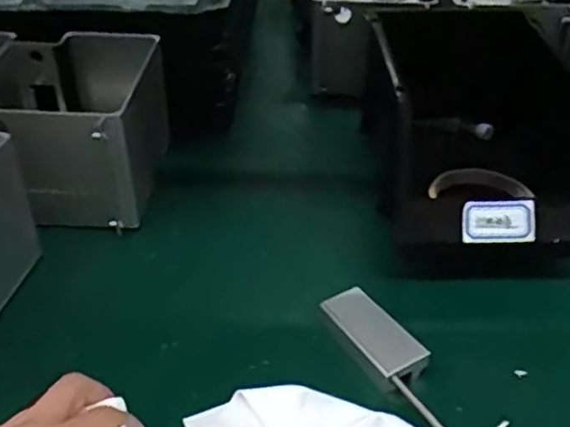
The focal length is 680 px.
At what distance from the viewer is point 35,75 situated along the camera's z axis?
0.62 metres

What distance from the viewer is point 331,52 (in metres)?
0.71

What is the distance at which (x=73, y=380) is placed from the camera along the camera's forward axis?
14.89 inches

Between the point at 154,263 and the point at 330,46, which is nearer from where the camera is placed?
the point at 154,263

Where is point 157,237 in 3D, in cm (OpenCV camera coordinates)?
(-10.7, 2.0, 56.2)

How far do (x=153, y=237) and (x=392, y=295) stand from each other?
20.2 centimetres

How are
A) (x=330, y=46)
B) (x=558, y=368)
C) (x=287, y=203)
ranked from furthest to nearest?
(x=330, y=46), (x=287, y=203), (x=558, y=368)

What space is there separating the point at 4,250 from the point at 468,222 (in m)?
0.34

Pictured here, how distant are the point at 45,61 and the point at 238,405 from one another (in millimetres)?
368

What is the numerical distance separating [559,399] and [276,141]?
46.6 centimetres

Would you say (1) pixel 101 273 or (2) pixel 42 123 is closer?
(2) pixel 42 123

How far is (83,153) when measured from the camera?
50.7cm

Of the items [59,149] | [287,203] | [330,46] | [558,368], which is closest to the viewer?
[558,368]

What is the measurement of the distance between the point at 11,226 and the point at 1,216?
16 millimetres

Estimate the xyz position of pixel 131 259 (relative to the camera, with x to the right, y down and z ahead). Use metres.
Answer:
(-0.124, 0.038, 0.545)

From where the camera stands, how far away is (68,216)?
0.53 meters

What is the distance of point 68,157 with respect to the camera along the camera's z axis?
507 millimetres

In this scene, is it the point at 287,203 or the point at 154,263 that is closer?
the point at 154,263

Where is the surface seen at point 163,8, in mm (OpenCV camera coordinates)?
(-110, -187, 621)

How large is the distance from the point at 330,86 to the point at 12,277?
389 mm

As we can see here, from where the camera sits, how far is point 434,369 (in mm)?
450

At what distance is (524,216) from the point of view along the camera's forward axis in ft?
1.59

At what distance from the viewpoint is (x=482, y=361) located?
458 mm
